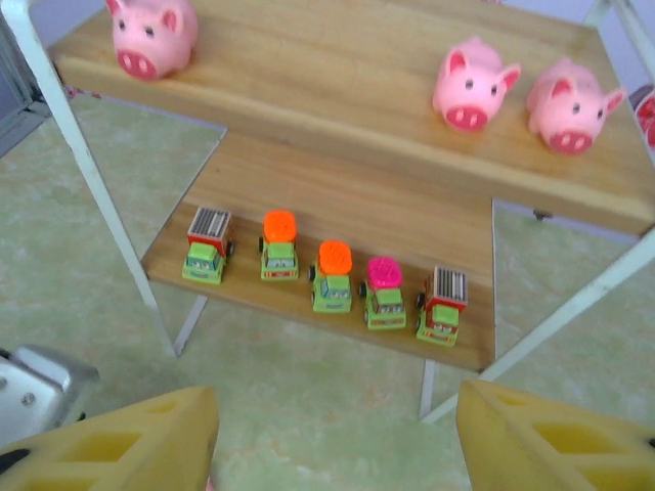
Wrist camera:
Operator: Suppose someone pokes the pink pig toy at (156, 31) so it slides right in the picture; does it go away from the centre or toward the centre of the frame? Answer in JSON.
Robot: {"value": "toward the centre"}
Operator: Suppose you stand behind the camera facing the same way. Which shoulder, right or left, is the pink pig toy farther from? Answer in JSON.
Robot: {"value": "right"}
